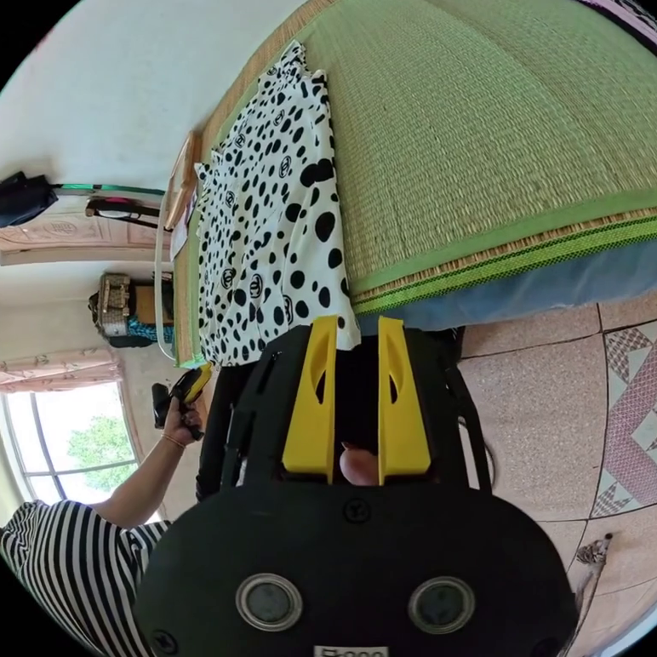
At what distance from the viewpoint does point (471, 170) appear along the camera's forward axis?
0.133 meters

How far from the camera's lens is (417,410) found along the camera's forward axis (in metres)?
0.071

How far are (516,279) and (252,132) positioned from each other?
0.564 meters

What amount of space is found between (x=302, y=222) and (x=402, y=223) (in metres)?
0.125

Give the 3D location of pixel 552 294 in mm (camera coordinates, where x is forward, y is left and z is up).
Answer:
(127, -170, 26)

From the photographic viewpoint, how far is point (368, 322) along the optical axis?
0.225 m

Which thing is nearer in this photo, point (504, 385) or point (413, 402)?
point (413, 402)

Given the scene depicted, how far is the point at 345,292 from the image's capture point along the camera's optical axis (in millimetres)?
216

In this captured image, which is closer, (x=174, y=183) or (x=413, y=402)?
(x=413, y=402)

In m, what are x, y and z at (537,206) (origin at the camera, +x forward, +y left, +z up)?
(0.101, -0.132, 0.080)

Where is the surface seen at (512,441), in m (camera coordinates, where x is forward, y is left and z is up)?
(0.529, -0.549, -0.350)

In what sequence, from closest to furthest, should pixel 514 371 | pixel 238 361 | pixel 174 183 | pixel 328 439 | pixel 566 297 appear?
pixel 328 439, pixel 566 297, pixel 238 361, pixel 514 371, pixel 174 183

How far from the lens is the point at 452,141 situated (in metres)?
0.140

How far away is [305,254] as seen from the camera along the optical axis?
25.2 centimetres

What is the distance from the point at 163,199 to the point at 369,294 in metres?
1.364

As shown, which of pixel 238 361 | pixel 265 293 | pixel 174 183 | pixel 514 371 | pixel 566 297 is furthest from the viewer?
pixel 174 183

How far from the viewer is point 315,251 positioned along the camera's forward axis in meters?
0.241

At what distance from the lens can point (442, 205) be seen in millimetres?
152

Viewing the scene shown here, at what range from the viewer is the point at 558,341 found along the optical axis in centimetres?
43.6

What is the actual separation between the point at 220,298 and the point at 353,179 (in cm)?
35.1

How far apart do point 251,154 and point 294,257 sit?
322 mm

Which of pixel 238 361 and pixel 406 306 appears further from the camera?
pixel 238 361

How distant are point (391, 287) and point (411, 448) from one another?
5.88 inches
